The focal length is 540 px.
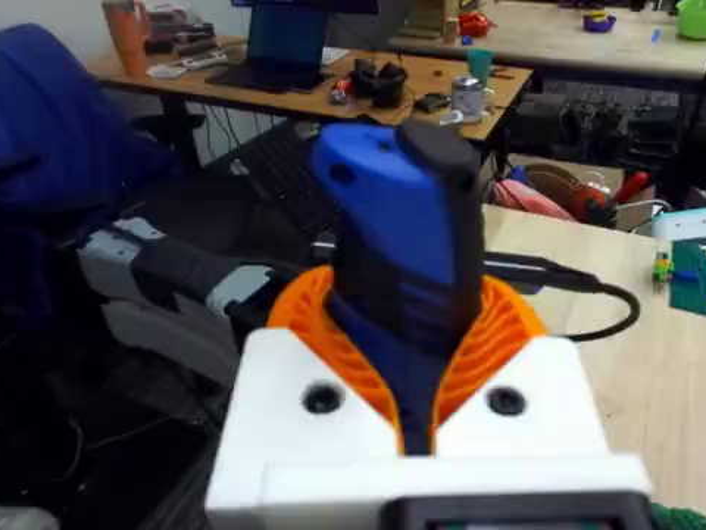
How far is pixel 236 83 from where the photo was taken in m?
1.87

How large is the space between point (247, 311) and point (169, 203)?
5.561 ft

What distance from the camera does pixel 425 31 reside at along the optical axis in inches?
94.25

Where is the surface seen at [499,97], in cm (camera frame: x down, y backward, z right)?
(-53.4, -167.7, 46.7)

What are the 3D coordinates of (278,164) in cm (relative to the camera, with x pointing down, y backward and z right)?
(-20.1, -108.5, -14.6)

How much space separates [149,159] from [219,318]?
175.3 centimetres

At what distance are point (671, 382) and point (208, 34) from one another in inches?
89.13

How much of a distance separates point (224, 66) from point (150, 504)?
57.86 inches

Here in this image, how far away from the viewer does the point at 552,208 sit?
105.0cm

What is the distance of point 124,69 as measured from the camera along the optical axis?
2006 mm

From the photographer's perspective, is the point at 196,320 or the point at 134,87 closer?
the point at 196,320

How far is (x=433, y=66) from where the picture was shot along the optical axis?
1944 mm

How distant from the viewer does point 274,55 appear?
6.634 feet

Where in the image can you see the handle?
(400, 220)

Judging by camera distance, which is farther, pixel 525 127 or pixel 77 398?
pixel 525 127

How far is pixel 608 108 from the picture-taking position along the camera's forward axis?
3.03 meters

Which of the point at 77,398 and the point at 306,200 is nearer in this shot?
the point at 306,200

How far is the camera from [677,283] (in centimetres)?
73.4
